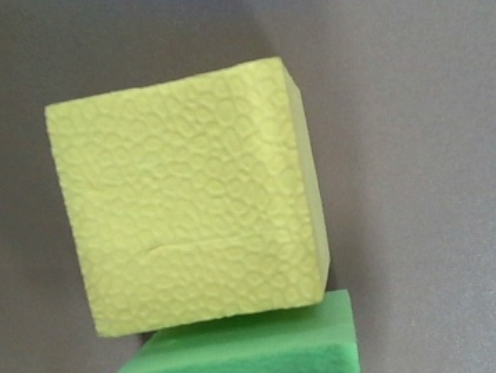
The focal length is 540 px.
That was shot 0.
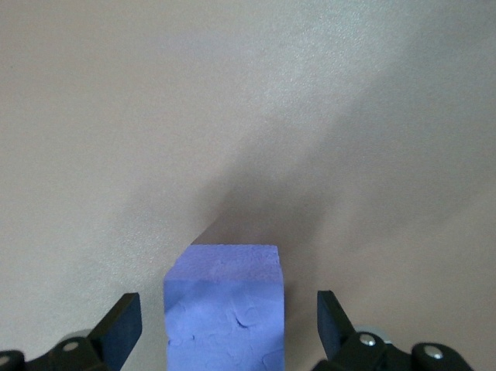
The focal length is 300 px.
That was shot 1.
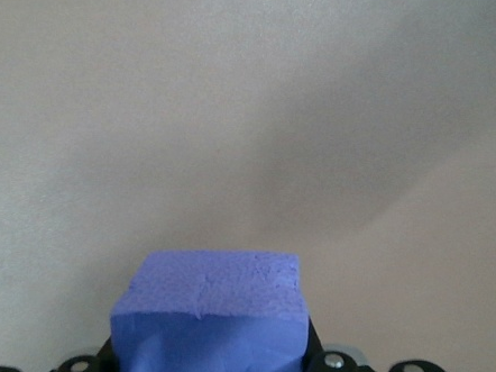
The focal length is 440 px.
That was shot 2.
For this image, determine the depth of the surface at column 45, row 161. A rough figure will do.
around 26 centimetres
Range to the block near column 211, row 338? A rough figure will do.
around 11 centimetres
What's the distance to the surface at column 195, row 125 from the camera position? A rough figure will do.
around 26 centimetres
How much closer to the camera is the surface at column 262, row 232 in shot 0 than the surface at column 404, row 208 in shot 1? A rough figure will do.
6 centimetres
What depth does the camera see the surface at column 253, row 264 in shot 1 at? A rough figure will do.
around 17 centimetres
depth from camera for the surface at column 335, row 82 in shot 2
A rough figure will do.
around 26 centimetres
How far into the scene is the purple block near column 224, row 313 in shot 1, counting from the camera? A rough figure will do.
around 15 centimetres
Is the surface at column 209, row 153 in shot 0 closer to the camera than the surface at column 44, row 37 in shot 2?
yes
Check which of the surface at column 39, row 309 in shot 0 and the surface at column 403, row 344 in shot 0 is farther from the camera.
the surface at column 39, row 309 in shot 0
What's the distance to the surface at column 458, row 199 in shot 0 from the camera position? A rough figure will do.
around 18 centimetres
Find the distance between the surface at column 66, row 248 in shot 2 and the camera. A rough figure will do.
around 27 centimetres
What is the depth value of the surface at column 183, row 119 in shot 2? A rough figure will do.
around 26 centimetres
